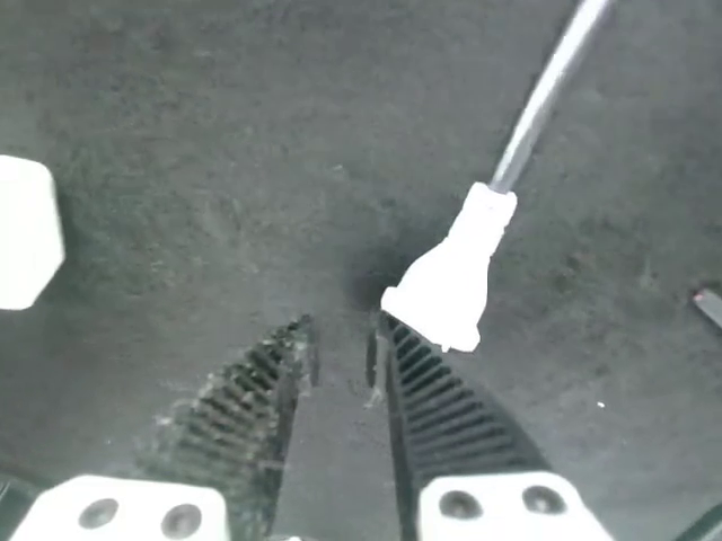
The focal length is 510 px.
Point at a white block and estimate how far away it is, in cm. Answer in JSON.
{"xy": [23, 231], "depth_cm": 11.0}
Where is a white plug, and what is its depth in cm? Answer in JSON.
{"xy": [457, 276], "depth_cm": 11.9}
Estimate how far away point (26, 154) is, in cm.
10.9
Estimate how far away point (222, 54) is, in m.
0.096
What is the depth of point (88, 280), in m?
0.128
